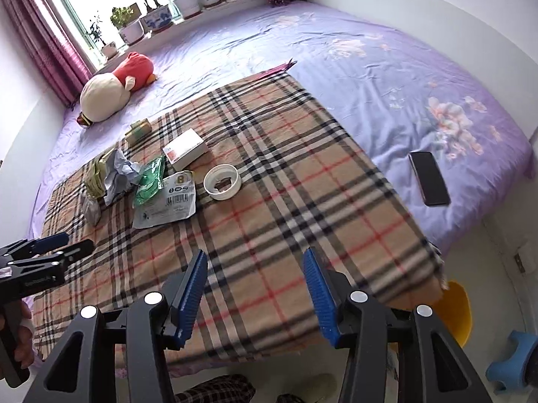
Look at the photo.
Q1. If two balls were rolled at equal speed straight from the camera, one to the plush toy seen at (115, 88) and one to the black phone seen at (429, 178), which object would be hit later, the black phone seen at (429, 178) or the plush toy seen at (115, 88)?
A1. the plush toy

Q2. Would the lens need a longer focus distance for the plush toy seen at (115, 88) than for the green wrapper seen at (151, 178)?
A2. yes

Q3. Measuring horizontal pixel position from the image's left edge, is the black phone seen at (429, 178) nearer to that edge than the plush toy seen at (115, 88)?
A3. no

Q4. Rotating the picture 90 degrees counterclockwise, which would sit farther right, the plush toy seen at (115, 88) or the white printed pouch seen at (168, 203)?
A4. the white printed pouch

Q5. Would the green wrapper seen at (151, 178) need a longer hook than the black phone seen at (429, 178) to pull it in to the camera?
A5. no

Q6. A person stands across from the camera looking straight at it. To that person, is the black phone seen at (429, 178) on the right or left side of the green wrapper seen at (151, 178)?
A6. left

